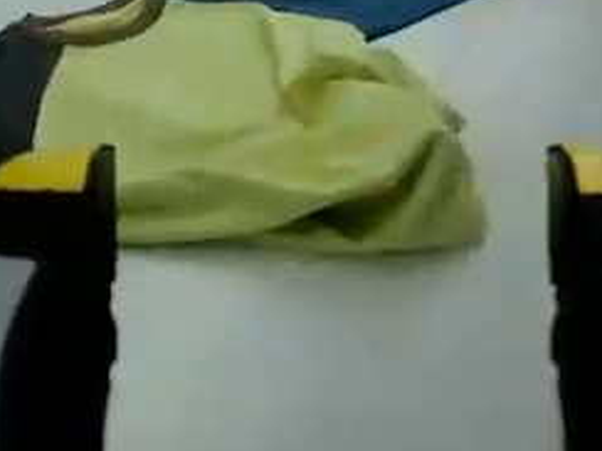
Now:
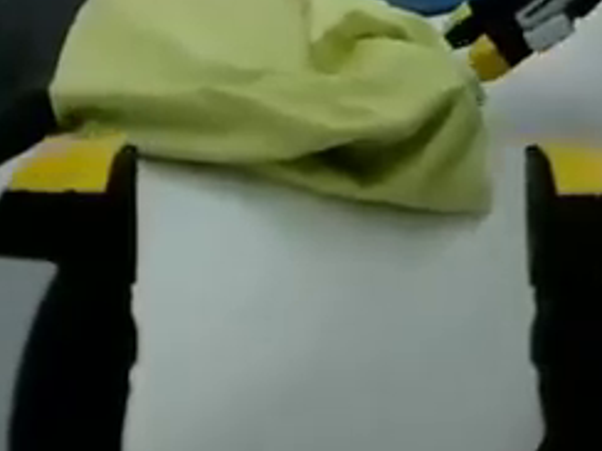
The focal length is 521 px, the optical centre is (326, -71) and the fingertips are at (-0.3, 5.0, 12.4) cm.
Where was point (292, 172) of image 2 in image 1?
[281, 236]
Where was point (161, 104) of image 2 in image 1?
[142, 189]
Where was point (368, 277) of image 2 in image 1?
[373, 330]
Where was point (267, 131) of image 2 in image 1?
[252, 203]
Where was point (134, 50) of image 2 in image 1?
[104, 129]
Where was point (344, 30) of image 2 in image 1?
[313, 73]
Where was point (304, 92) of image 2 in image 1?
[282, 150]
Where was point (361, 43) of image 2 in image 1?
[333, 84]
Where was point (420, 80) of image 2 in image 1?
[398, 126]
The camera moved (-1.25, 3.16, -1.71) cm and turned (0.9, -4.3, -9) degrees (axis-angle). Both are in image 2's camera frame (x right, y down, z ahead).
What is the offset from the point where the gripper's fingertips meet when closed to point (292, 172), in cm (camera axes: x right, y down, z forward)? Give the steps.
Match in image 1: (281, 236)
Lens distortion: too large to triangulate
Estimated depth ≈ 25.6 cm
Right of the camera ≈ -1.8 cm
Down from the camera ≈ 13.0 cm
Offset = (right, down, depth) - fingertips = (-1.8, 13.0, 25.6) - (-0.3, 5.0, 12.4) = (-1.5, 8.0, 13.2) cm
Would closing now pinch that exact spot? no
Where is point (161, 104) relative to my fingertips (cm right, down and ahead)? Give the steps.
Match in image 1: (142, 189)
Lens distortion: too large to triangulate
Estimated depth ≈ 25.5 cm
Right of the camera ≈ -8.8 cm
Down from the camera ≈ 9.3 cm
Offset = (right, down, depth) - fingertips = (-8.8, 9.3, 25.5) - (-0.3, 5.0, 12.4) = (-8.5, 4.3, 13.1) cm
Would closing now pinch that exact spot? no
